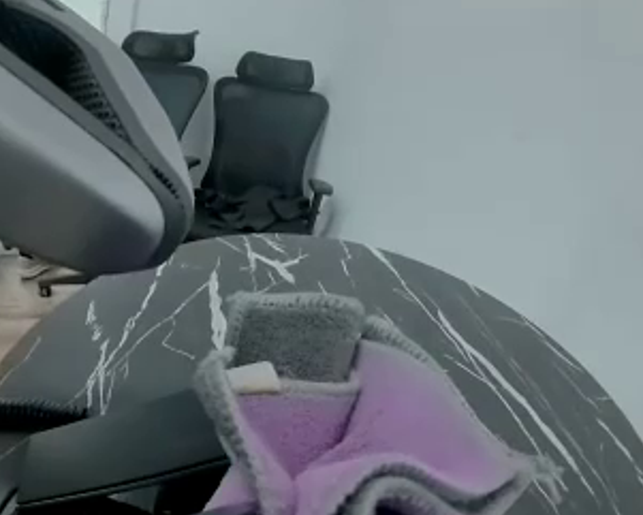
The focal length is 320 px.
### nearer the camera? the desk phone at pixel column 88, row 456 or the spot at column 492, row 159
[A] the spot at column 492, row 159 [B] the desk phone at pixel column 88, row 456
B

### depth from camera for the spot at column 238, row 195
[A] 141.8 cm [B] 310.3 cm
A

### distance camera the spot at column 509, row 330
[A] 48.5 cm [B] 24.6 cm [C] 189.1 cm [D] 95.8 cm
A

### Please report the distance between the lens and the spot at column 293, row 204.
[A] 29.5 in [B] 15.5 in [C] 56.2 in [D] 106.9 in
C

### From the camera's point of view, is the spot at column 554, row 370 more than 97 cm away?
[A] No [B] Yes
A

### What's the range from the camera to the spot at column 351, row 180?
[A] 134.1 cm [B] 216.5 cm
A

